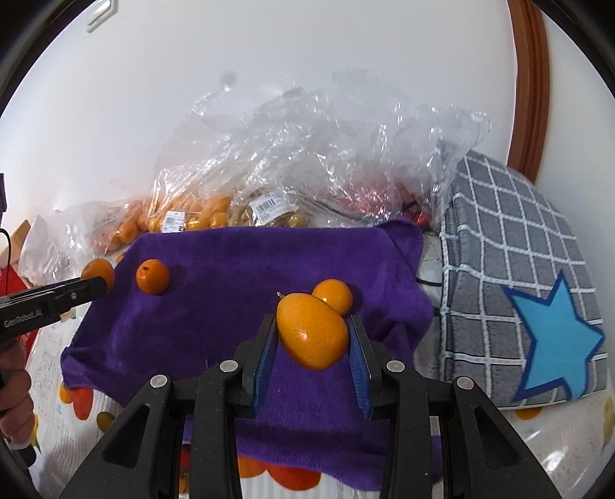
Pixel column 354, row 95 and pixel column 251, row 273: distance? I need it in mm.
I'd say 207 mm.
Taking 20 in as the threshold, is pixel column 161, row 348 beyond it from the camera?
no
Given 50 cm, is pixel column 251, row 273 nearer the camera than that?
yes
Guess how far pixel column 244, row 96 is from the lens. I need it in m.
About 0.295 m.
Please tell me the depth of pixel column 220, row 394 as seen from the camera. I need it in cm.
It's 6.0 cm away.
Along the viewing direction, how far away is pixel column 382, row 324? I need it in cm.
I'd estimate 16.7 cm.
